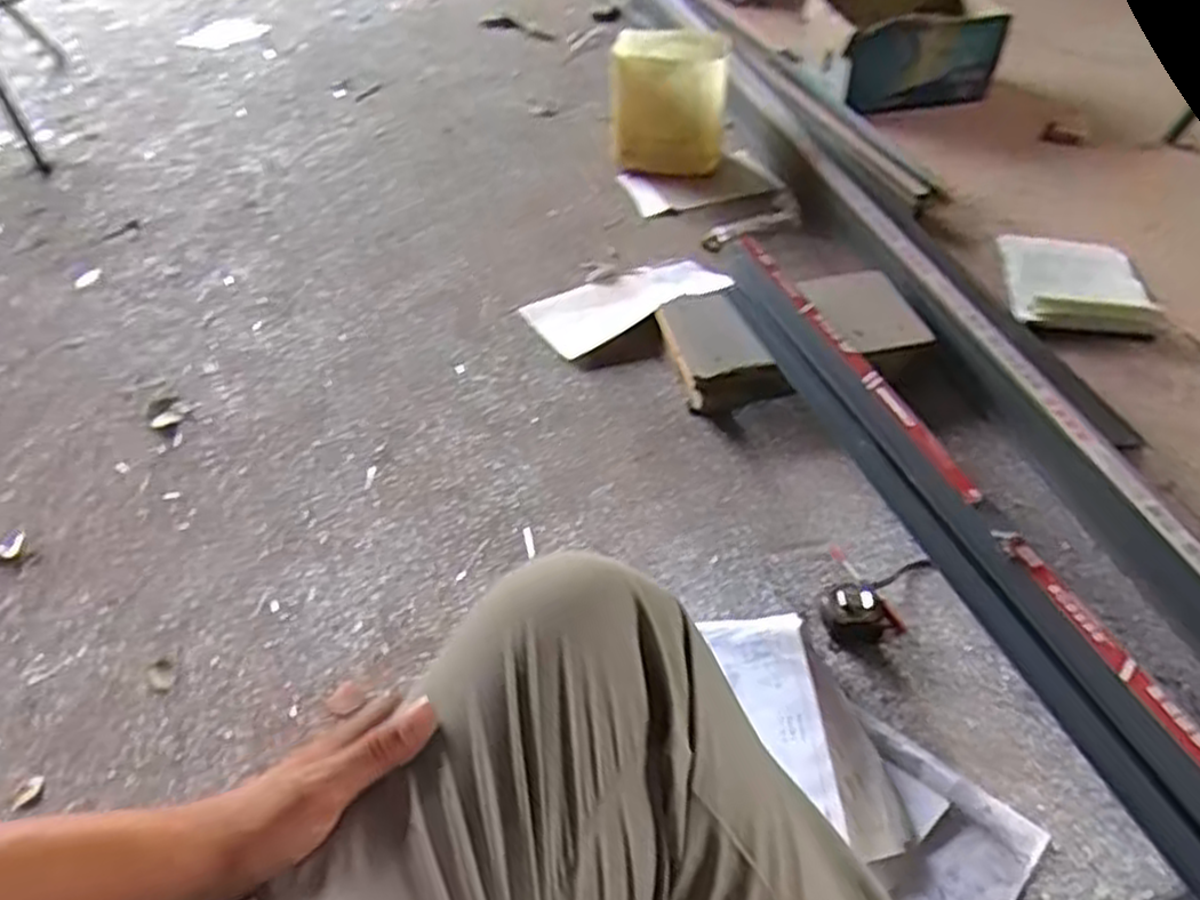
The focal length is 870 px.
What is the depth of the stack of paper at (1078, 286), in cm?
142.3
